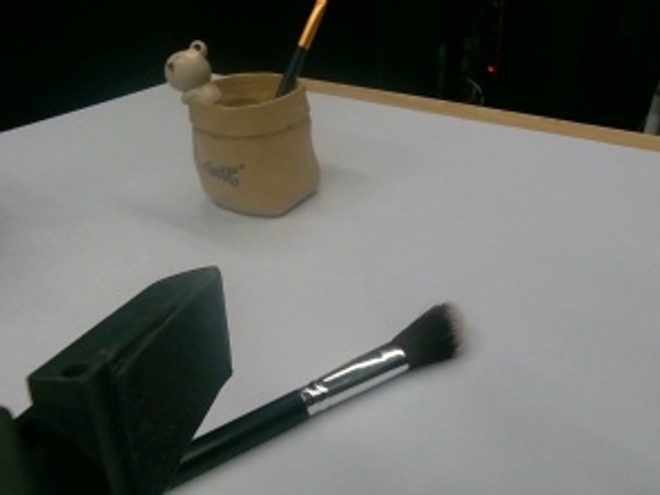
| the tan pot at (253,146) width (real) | 7.8 centimeters |
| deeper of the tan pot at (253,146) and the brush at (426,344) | The tan pot |
